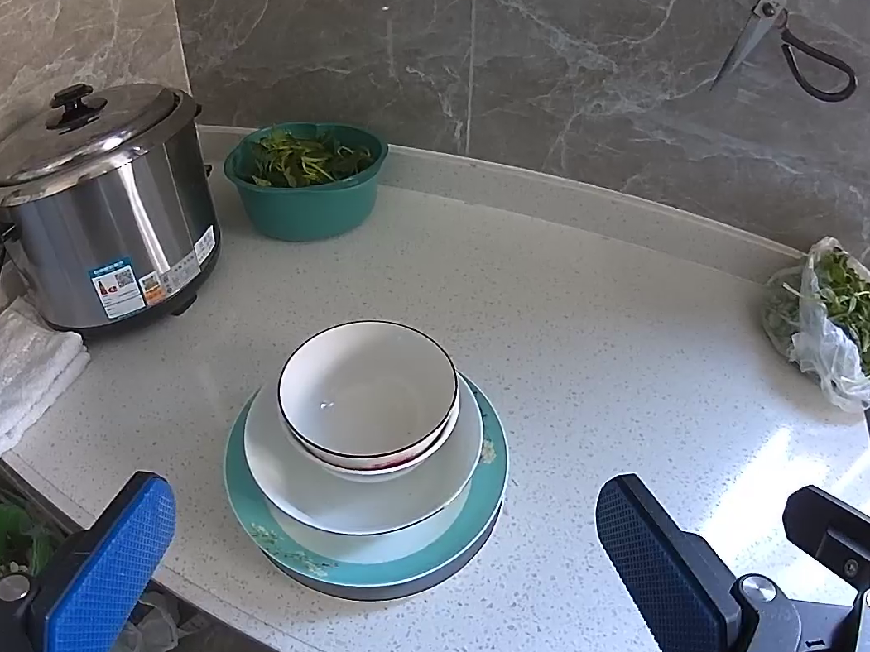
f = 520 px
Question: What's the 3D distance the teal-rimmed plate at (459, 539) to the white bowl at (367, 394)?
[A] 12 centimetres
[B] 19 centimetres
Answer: [A] 12 centimetres

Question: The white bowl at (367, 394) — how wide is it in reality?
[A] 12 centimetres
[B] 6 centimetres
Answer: [A] 12 centimetres

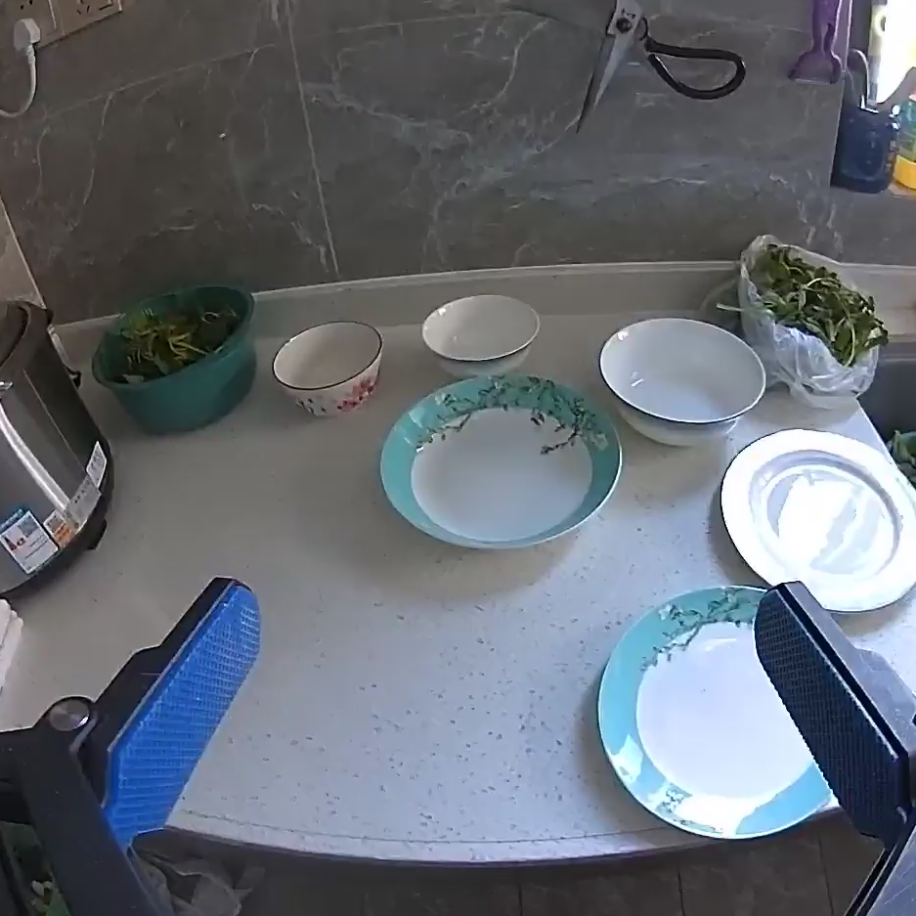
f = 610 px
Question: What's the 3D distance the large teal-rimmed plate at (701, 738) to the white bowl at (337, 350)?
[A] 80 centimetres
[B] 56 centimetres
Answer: [B] 56 centimetres

